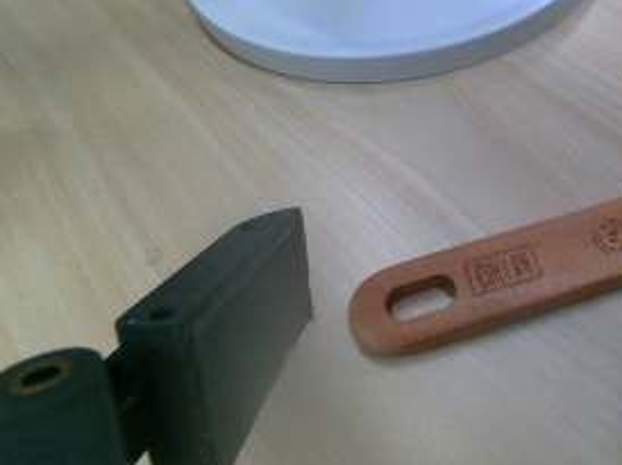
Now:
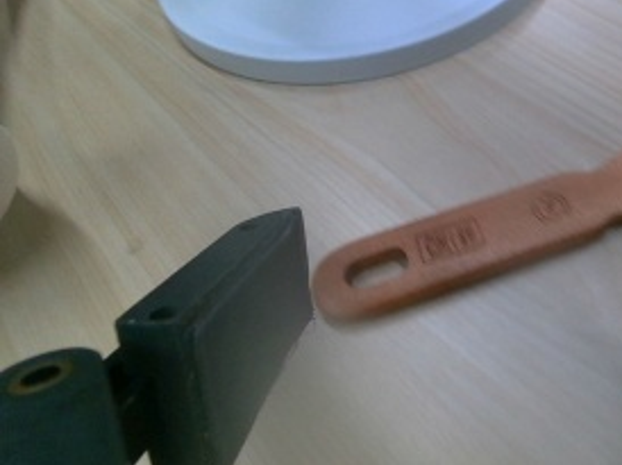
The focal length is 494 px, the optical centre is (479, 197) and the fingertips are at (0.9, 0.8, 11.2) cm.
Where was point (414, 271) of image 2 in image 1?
[463, 302]
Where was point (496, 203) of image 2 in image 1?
[552, 227]
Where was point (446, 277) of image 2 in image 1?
[498, 311]
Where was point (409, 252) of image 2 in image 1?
[457, 281]
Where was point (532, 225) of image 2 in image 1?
[593, 255]
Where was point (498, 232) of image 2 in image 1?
[555, 262]
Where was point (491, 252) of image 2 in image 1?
[548, 285]
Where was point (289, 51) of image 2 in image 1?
[319, 46]
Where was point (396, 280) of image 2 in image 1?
[442, 311]
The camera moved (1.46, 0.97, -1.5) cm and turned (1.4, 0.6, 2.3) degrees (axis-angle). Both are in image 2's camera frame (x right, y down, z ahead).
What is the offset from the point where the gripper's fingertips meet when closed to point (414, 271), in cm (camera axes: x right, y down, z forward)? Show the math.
In image 1: (463, 302)
Lens distortion: small
Without the rotation = (463, 302) rotated by (-1.4, -0.6, -2.3) degrees = (462, 315)
Shift in x = 462 − 414 = 48 px
Pixels from centre = 462 − 479 = -17 px
Depth = (focal length × move right − pixels from centre × move ahead) ÷ shift = (494 × 1.46 − (-17) × (-1.5)) ÷ 48 = (721.24 − 25.5) ÷ 48 = 695.74 ÷ 48 = 14.5 cm
Right of the camera = (x − centre x) × depth ÷ focal length = (414 − 479) × 14.5 ÷ 494 = -1.9 cm
Down from the camera = (y − centre y) × depth ÷ focal length = (271 − 197) × 14.5 ÷ 494 = 2.2 cm
Offset = (right, down, depth) − fingertips = (-1.9, 2.2, 14.5) − (0.9, 0.8, 11.2) = (-2.8, 1.4, 3.3) cm
Between the fingers? no
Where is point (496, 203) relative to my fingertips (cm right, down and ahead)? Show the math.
In image 1: (552, 227)
Lens distortion: small
Without the rotation = (552, 227) rotated by (-1.4, -0.6, -2.3) degrees = (548, 236)
Shift in x = 548 − 496 = 52 px
Pixels from centre = 548 − 479 = 69 px
Depth = (focal length × move right − pixels from centre × move ahead) ÷ shift = (494 × 1.46 − 69 × (-1.5)) ÷ 52 = (721.24 − (-103.5)) ÷ 52 = 824.74 ÷ 52 = 15.9 cm
Right of the camera = (x − centre x) × depth ÷ focal length = (496 − 479) × 15.9 ÷ 494 = 0.5 cm
Down from the camera = (y − centre y) × depth ÷ focal length = (203 − 197) × 15.9 ÷ 494 = 0.2 cm
Offset = (right, down, depth) − fingertips = (0.5, 0.2, 15.9) − (0.9, 0.8, 11.2) = (-0.4, -0.6, 4.7) cm
Between the fingers? no
